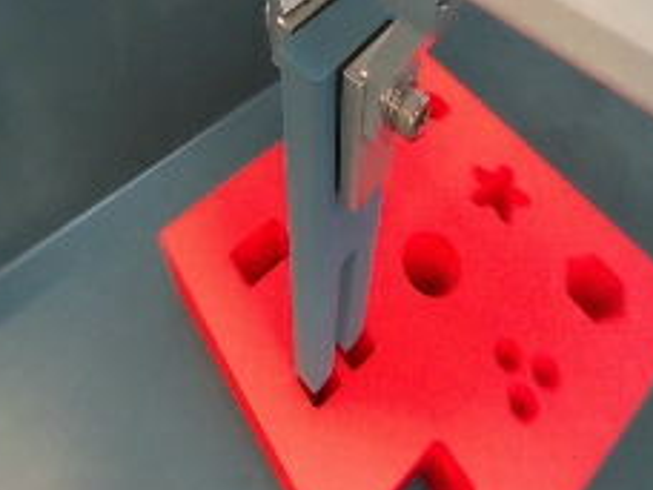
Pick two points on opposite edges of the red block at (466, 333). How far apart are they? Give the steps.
Actual size ≈ 23.5 cm
Opposite edges: (266, 450), (625, 241)
Apparent size = √((625 - 266)² + (450 - 241)²) = 415 px
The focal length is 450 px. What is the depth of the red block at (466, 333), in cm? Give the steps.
Depth = focal length × actual size / apparent size = 450 × 23.5 / 415 = 25.5 cm
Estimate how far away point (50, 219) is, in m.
0.332
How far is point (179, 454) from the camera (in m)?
0.267
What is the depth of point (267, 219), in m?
0.280
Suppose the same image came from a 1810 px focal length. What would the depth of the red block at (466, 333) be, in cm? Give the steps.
Depth = focal length × actual size / apparent size = 1810 × 23.5 / 415 = 102.5 cm
